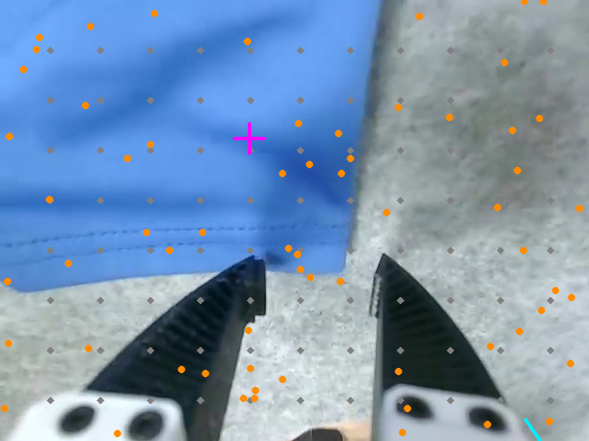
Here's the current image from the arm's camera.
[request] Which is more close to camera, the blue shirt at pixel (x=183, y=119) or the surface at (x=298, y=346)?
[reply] The blue shirt at pixel (x=183, y=119)
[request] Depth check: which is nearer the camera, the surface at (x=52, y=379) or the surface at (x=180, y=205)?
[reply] The surface at (x=180, y=205)
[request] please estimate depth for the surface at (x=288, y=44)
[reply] Roughly 0.093 m
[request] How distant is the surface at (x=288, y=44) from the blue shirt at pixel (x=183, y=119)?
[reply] Roughly 0.032 m
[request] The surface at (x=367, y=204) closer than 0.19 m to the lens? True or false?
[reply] True
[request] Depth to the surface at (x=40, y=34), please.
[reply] Roughly 0.091 m
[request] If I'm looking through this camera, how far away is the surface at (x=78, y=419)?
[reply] Roughly 0.074 m
